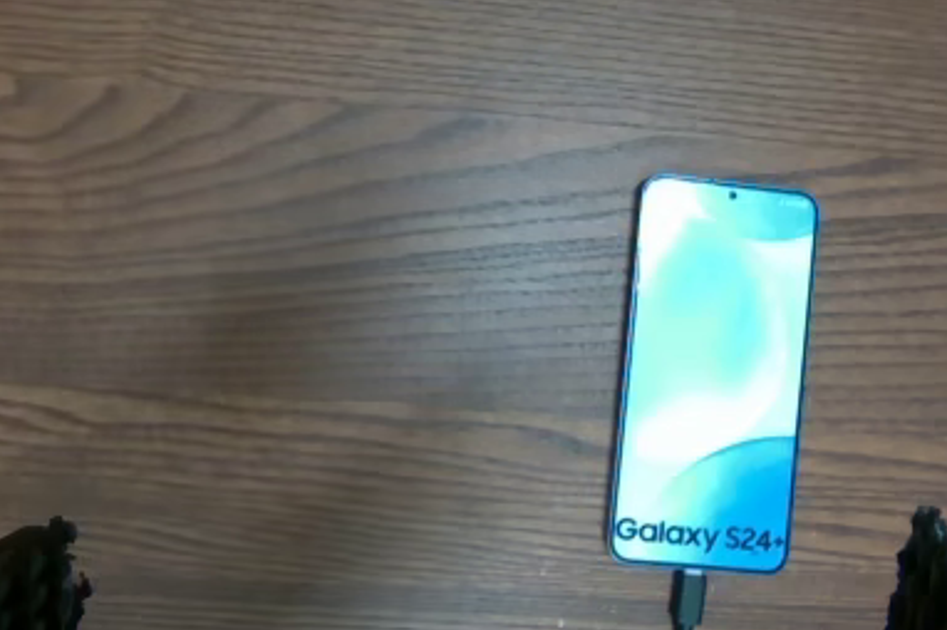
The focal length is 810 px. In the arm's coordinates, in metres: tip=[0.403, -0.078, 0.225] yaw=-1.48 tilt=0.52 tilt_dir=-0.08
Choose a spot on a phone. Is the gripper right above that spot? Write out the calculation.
Phone: pixel (725, 236)
Where the gripper would land: (402, 403)
Error right in the image ≈ 0.131 m
Error up in the image ≈ 0.067 m
Image right, in the arm's axes = (cos(yaw), sin(yaw)) = (cos(-1.48), sin(-1.48)) = (0.091, -0.996)
Image up, in the arm's axes = (-sin(yaw), cos(yaw)) = (0.996, 0.091)
Move = error right × image right + error up × image up = 0.131 × (0.091, -0.996) + 0.067 × (0.996, 0.091) = (0.079, -0.124) m
Target = tip + move = (0.403, -0.078) + (0.079, -0.124) = (0.482, -0.202) m
Length of the move = √(0.079² + (-0.124)²) = 0.147 m
Lined up (within 0.02 m)? 0.147 ≥ 0.02, so no
